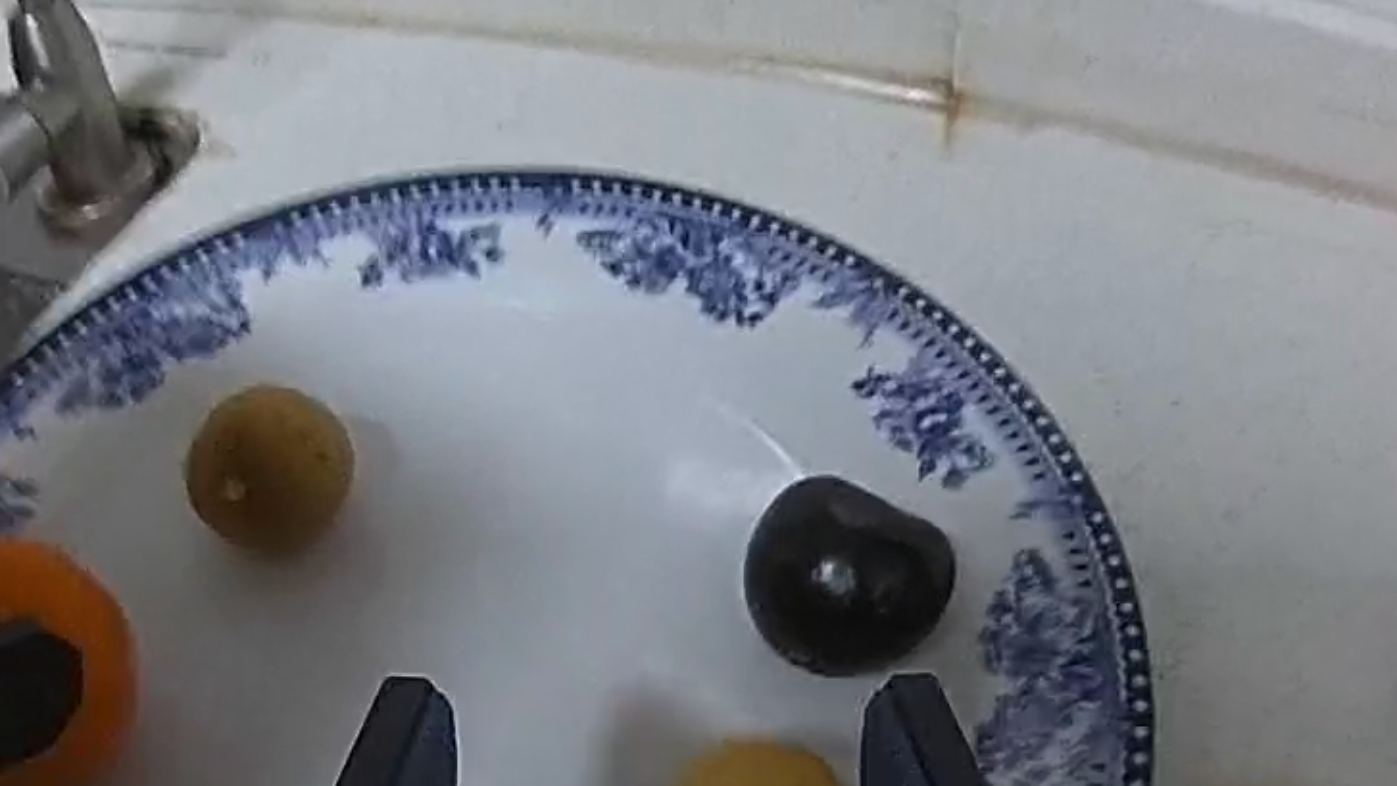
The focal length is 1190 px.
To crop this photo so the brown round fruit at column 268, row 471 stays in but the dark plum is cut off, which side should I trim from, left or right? Right
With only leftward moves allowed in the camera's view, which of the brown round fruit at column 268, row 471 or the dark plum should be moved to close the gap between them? The dark plum
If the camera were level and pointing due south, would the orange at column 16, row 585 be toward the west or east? East
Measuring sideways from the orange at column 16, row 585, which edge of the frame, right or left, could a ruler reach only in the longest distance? Right
